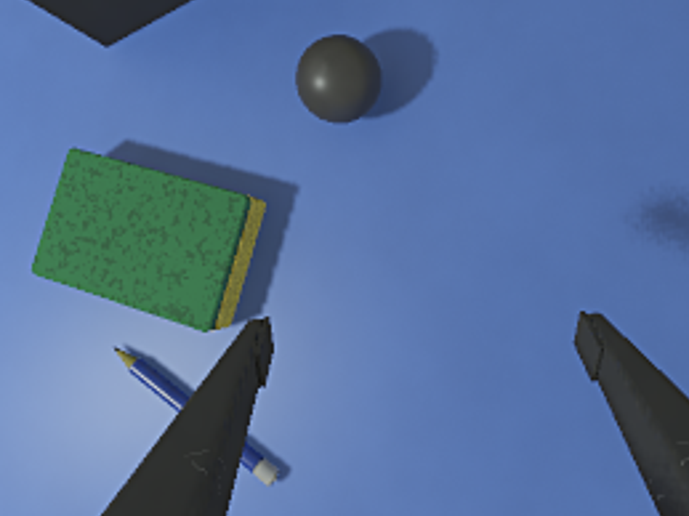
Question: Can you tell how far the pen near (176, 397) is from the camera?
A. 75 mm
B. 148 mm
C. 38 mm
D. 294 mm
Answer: D

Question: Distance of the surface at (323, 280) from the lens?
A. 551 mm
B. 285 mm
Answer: B

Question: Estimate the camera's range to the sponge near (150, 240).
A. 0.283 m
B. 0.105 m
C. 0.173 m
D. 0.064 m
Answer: A

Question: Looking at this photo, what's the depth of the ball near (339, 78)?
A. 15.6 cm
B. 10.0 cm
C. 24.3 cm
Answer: C

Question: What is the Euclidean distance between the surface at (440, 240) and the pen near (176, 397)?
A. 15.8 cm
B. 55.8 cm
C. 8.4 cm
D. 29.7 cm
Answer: A

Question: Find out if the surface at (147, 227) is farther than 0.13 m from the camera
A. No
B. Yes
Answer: B

